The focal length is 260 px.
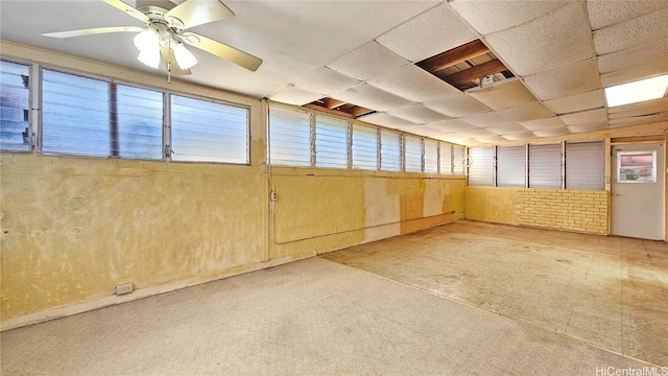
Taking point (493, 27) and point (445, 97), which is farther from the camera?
point (445, 97)

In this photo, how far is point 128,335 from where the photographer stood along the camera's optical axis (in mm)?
2186

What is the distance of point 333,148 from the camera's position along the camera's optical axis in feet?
16.1

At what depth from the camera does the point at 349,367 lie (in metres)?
1.79

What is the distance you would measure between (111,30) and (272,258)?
316cm

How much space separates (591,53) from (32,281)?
5.53 metres

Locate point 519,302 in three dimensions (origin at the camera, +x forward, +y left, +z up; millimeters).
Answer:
(2705, -1905, -1175)

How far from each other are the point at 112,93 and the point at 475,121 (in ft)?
18.5

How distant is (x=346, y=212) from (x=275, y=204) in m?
1.52

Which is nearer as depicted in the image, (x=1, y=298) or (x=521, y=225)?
(x=1, y=298)

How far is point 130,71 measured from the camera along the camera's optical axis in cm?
284

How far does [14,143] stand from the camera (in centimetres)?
233

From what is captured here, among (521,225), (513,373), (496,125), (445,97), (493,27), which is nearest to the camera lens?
(513,373)

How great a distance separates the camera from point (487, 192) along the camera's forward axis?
8.00 meters

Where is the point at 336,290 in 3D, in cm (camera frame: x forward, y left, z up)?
(304, -3, -119)

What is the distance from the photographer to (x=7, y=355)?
75.8 inches

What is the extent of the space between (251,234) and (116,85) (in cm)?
229

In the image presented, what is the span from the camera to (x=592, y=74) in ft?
9.55

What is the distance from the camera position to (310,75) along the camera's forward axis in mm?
3041

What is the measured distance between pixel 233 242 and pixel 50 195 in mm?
1822

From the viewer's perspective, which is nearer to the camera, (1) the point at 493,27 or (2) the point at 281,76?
(1) the point at 493,27

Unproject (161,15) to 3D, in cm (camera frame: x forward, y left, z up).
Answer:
(168, 111, 111)

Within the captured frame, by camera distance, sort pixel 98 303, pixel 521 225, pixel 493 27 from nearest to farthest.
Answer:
1. pixel 493 27
2. pixel 98 303
3. pixel 521 225
